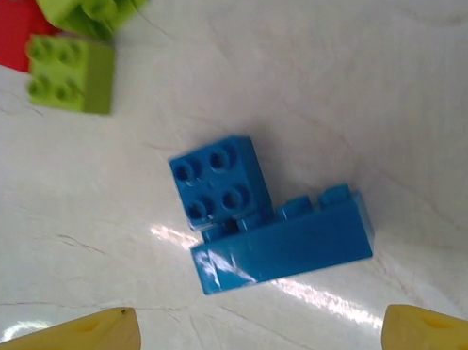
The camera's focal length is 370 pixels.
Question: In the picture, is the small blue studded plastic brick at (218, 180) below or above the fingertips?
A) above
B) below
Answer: A)

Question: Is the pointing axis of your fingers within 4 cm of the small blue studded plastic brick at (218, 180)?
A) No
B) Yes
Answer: B)

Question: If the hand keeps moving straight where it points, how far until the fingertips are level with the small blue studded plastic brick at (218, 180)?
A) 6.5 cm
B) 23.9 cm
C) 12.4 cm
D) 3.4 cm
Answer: A)

